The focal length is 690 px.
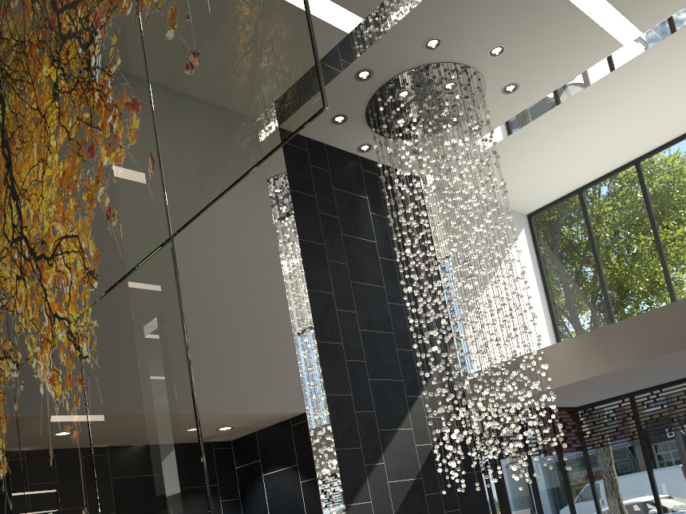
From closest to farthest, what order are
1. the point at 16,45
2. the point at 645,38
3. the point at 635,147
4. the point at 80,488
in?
the point at 80,488 → the point at 16,45 → the point at 645,38 → the point at 635,147

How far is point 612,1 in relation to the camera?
7.02 metres

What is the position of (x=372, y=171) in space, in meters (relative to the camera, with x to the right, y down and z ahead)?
(0.35, -0.99, 8.73)

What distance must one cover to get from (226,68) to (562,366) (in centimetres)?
722

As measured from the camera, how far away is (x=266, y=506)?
6.71 meters

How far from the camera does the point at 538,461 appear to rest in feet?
29.1

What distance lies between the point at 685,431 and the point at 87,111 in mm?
9169

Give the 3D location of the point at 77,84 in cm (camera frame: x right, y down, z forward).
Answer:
(-62, -39, 174)

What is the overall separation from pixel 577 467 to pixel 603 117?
183 inches

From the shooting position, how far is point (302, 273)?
7.20 metres

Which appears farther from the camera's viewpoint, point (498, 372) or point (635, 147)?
point (635, 147)

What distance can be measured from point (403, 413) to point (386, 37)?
3690 mm

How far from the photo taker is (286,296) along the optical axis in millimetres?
6924

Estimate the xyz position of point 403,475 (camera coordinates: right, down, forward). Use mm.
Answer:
(642, 2290, 7022)

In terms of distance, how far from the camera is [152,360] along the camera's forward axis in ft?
4.45

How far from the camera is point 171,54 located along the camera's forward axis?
1.42 m

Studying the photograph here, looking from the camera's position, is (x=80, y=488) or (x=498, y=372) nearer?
(x=80, y=488)

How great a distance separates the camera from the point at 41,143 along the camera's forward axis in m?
1.88

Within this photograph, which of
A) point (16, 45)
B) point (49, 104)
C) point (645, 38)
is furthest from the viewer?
point (645, 38)

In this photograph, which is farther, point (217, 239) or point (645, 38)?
point (645, 38)

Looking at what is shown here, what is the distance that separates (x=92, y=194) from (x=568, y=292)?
968cm

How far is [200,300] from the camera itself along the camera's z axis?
20.3ft

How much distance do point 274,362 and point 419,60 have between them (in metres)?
3.27
